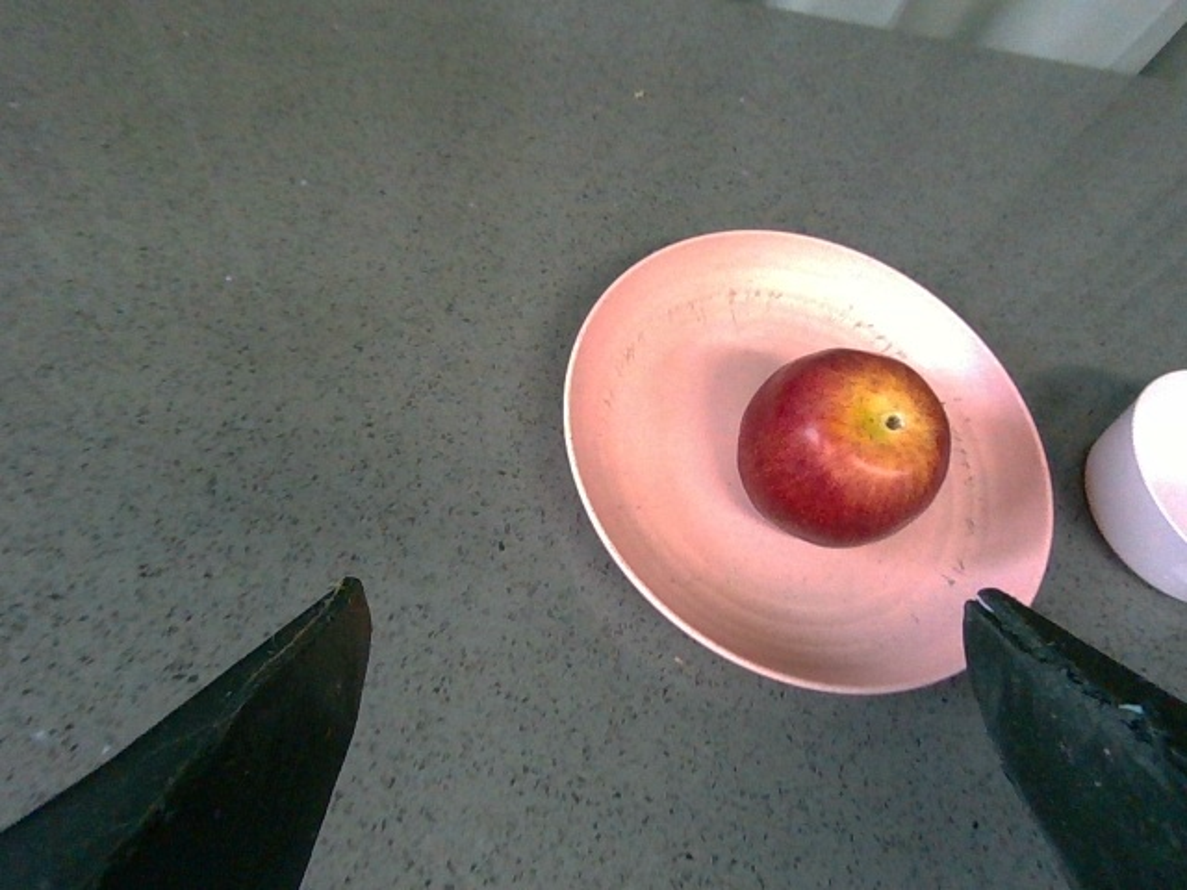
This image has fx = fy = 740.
With the camera held level facing north, which way from centre lies the apple, east or west?
East

Does a rightward nudge carry the apple away from the centre or toward the centre of the image?
Away from the centre

